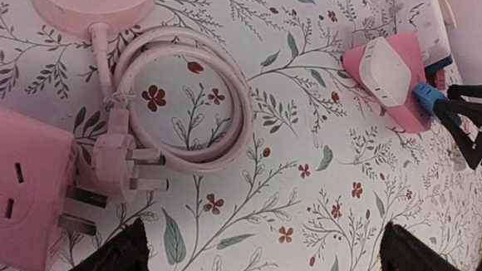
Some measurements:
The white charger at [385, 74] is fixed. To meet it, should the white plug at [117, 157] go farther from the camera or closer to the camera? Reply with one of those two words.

Farther

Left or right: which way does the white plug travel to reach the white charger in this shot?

Right

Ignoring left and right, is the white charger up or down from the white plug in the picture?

Up

